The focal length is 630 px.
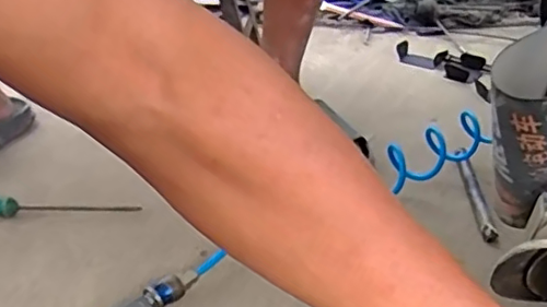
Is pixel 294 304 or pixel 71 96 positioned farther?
pixel 294 304

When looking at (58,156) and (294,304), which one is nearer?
(294,304)

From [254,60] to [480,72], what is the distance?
3.122ft

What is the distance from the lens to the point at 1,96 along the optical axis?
0.981m

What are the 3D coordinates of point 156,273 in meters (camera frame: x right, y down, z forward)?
(-0.125, 0.133, 0.705)

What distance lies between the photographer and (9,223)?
777 mm

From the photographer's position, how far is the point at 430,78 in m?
1.194

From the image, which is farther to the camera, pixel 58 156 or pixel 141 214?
pixel 58 156

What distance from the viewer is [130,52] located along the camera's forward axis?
0.926 feet

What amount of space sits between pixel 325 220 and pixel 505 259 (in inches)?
7.97

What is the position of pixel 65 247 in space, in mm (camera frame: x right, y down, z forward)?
(-230, 107, 737)

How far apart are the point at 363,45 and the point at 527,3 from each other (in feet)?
1.662

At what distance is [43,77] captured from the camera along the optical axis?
0.264m

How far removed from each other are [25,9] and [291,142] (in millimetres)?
117

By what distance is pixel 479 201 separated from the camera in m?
0.770

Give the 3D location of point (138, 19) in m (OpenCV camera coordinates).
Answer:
(-0.055, -0.056, 0.281)

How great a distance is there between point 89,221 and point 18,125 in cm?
25.8

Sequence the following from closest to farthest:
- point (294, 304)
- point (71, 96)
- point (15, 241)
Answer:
1. point (71, 96)
2. point (294, 304)
3. point (15, 241)

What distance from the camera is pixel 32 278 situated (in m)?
0.695

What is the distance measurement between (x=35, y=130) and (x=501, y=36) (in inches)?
38.04

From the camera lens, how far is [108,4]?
0.889ft

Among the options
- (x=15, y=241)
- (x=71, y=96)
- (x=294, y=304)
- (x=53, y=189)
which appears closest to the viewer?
(x=71, y=96)

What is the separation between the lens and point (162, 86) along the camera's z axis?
0.942 feet
